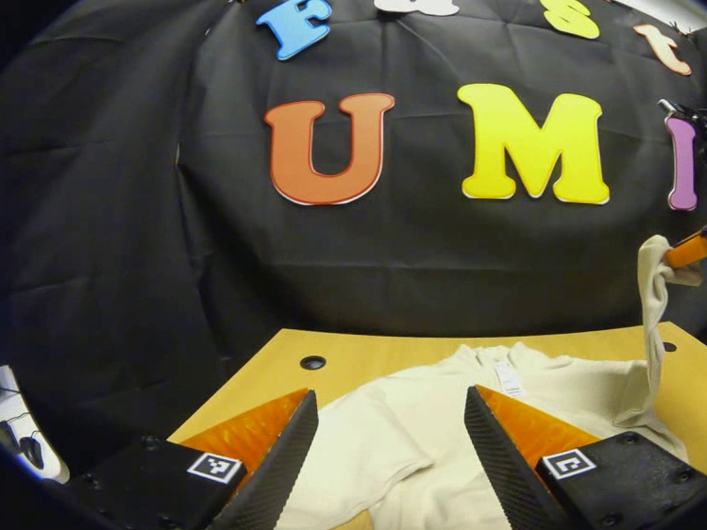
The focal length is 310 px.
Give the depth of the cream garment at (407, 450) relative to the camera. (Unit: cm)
30.0 cm
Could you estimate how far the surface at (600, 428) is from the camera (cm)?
25.4 cm
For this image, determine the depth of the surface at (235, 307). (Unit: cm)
76.6 cm
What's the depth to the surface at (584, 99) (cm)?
43.8 cm
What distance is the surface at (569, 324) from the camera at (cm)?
58.4 cm
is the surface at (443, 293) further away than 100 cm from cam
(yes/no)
no
